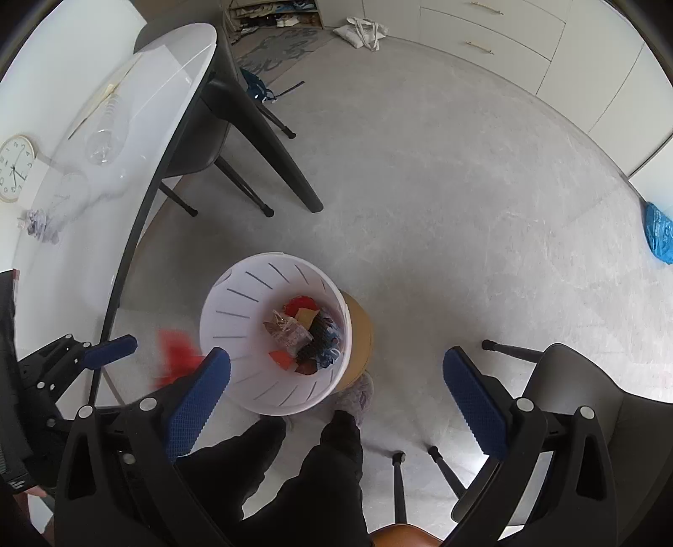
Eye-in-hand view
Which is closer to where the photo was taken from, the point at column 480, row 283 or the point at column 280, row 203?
The point at column 480, row 283.

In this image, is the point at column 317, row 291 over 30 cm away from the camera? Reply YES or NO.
YES.

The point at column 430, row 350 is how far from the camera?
81.0 cm.

